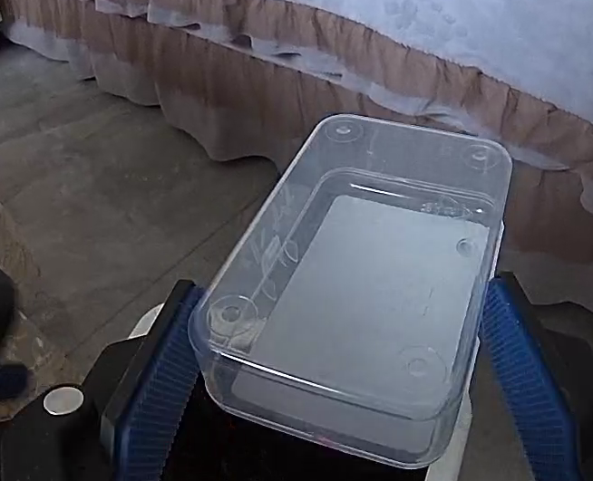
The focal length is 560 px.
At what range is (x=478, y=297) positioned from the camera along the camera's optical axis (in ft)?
0.420

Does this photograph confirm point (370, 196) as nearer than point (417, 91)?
Yes

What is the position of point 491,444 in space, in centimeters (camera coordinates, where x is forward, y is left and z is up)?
(53.2, -19.7, -21.9)

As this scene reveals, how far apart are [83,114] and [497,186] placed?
1032mm

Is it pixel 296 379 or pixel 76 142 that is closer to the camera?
pixel 296 379

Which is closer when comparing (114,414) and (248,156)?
(114,414)

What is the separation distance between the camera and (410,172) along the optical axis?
0.159 meters

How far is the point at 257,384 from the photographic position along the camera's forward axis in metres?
0.116

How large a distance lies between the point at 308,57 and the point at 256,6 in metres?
0.096

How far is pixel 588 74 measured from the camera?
37.4 cm

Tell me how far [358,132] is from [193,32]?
2.111ft

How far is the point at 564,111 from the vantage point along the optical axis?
40.7 cm

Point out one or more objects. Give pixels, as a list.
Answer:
- clear plastic tray (356, 284)

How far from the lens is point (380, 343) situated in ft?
0.399

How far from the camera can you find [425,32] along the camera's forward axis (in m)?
0.459

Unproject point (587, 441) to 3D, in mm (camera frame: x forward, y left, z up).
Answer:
(67, -39, -30)

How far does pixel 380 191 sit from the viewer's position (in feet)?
0.514

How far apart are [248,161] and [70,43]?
0.520 m
